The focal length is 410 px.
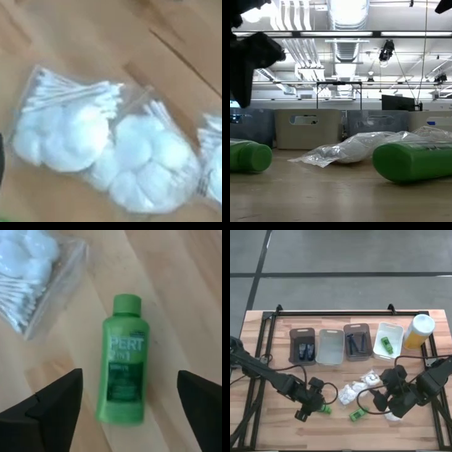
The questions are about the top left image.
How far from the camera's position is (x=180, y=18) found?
1.236 ft

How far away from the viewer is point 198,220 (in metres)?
0.313

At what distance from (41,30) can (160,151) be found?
17.3 centimetres

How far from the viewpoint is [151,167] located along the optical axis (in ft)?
1.006

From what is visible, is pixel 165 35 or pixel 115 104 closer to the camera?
pixel 115 104

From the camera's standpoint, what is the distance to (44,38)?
39.0 centimetres

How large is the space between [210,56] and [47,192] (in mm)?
182

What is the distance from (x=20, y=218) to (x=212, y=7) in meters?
0.252

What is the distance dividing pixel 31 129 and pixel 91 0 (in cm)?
14.5

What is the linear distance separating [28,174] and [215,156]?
153 mm

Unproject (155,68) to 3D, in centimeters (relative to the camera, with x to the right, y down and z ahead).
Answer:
(3.9, -3.9, 36.2)

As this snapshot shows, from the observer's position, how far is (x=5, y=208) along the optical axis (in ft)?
1.105

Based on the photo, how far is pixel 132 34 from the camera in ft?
1.240

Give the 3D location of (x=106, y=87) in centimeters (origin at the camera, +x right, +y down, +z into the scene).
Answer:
(-0.4, -2.0, 34.5)

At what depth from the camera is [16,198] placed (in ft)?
1.110

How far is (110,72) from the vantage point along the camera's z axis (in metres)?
0.367

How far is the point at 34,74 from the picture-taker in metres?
0.376

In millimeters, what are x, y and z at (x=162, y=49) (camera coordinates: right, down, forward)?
(47, -56, 368)

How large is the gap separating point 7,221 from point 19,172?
0.040 metres
